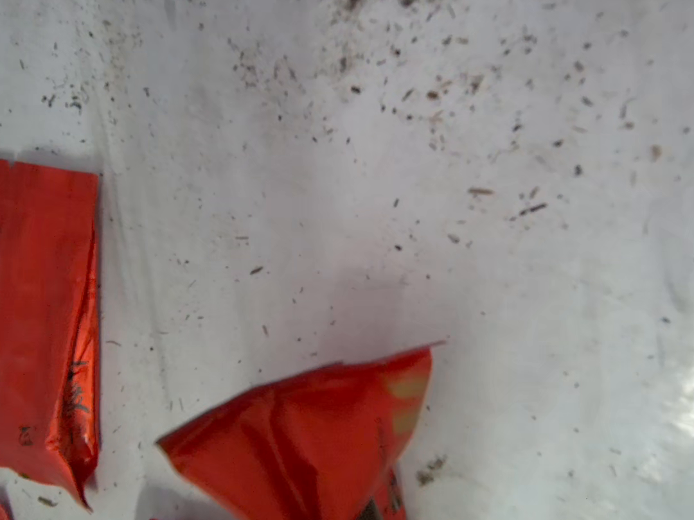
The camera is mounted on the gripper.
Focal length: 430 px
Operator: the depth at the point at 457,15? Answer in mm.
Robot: around 97 mm
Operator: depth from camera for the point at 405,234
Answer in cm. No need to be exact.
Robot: around 11 cm
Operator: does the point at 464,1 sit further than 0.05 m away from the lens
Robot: yes
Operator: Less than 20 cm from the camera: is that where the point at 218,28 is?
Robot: yes
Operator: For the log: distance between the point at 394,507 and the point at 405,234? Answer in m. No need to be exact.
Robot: around 0.07 m
